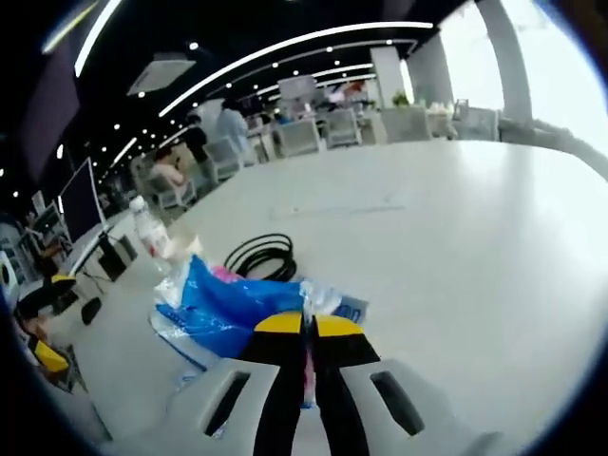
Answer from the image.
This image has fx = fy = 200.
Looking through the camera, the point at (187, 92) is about 327.9 centimeters away.
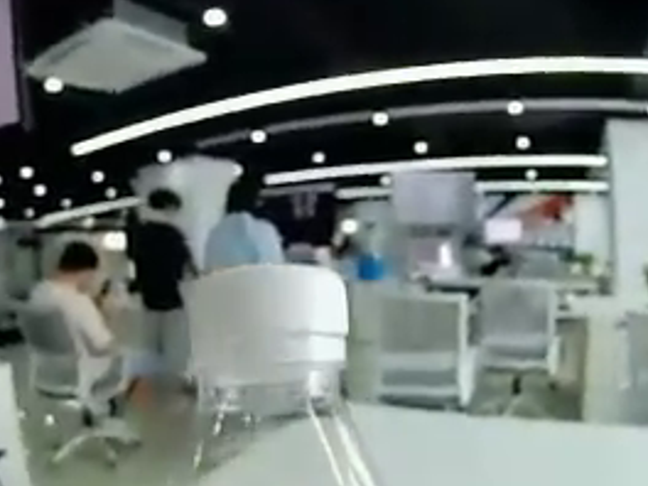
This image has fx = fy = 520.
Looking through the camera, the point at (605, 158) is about 498.4 centimeters away.
